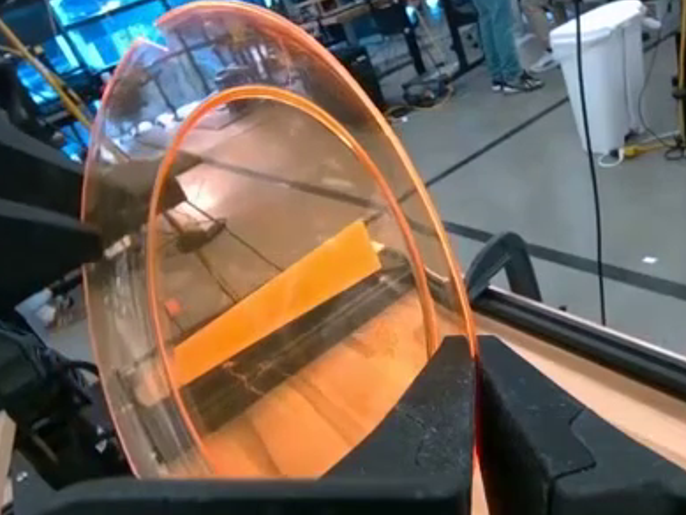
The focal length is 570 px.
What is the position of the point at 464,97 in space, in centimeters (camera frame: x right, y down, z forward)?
(94.2, -122.6, 430.2)

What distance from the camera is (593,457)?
5.8 centimetres

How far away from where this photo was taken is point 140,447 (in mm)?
198

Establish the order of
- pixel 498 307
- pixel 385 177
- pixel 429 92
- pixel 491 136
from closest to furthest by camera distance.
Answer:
pixel 385 177 < pixel 498 307 < pixel 491 136 < pixel 429 92

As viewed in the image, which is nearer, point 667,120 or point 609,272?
point 609,272

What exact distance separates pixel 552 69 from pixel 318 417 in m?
4.438

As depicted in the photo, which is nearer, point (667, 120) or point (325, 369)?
point (325, 369)

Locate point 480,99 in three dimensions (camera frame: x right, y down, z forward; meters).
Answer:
(1.019, -1.163, 4.112)

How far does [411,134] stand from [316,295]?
398.5 cm

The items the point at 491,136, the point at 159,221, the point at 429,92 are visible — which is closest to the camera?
the point at 159,221

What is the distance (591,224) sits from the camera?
2.165 metres

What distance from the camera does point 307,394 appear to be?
159 mm

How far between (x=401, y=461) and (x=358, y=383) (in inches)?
3.32

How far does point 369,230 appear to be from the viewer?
5.37 inches

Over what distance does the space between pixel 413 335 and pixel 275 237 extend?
0.181 feet

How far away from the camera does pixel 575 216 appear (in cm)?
225.9

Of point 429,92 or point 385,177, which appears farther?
point 429,92

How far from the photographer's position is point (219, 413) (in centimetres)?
18.2

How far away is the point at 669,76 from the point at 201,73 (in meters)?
3.600

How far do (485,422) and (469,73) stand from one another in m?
5.129

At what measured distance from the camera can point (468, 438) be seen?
6.6 centimetres

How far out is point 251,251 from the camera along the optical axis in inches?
6.79

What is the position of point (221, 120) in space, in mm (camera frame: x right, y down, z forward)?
(-33, -38, 167)
